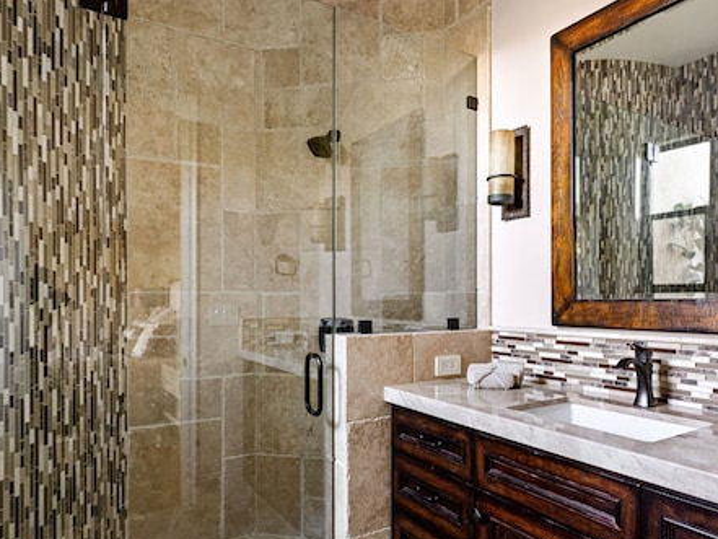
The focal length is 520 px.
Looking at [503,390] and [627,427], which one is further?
[503,390]

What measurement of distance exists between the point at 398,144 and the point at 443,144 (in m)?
0.24

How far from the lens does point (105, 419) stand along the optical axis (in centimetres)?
176

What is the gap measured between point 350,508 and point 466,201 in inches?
56.8

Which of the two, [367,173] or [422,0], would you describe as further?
[422,0]

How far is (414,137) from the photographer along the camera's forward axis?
2404 millimetres

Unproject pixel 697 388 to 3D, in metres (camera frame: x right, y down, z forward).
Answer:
(1.03, 0.36, 1.49)

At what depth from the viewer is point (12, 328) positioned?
1.62m

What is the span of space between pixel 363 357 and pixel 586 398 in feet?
2.71

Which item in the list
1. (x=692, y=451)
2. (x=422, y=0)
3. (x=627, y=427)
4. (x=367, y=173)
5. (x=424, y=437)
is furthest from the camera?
(x=422, y=0)

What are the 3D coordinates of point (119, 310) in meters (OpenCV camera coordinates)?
(-0.77, 0.14, 1.80)

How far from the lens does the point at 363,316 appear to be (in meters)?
2.16

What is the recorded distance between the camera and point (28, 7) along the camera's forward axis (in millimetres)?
1681

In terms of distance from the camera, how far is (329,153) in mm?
2201

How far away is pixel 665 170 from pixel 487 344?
40.3 inches

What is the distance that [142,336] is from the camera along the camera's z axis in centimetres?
184

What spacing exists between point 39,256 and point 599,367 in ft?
6.12

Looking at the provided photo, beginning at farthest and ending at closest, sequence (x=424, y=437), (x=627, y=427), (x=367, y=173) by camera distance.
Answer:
(x=367, y=173)
(x=424, y=437)
(x=627, y=427)

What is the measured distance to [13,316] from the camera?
1.63 meters

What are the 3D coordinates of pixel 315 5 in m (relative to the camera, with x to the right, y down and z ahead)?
(-0.17, -1.07, 2.22)

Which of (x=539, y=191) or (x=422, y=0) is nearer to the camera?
(x=539, y=191)

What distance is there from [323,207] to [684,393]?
1468mm

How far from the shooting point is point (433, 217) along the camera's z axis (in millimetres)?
2404
